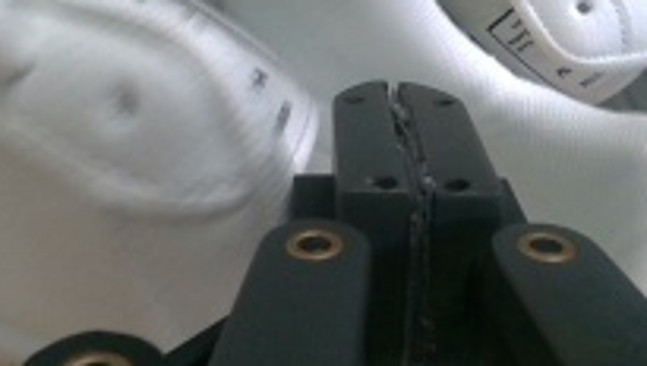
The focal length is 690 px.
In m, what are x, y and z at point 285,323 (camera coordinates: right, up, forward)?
(-0.003, -0.013, 0.065)

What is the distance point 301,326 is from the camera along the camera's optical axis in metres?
0.065

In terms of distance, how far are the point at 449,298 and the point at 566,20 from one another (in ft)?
0.402

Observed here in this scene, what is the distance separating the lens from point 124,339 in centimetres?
6.6

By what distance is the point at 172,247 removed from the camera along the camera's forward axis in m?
0.127

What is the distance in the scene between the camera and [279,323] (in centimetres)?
6.5

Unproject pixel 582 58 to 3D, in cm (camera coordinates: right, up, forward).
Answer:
(7.1, 3.4, 18.5)

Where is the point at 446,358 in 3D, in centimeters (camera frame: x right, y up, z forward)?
(1.6, -2.3, 9.1)

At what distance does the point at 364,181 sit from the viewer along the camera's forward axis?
0.087 meters

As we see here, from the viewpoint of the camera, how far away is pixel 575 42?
18.4 centimetres

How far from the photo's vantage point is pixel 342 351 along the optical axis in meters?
0.062

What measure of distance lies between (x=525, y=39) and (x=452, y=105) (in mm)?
95

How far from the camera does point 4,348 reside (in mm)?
145

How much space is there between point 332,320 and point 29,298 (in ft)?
0.303

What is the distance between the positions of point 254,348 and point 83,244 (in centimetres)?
7.5

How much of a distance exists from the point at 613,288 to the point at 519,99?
8.0 centimetres

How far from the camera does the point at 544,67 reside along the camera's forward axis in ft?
0.644

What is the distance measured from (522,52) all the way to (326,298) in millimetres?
152
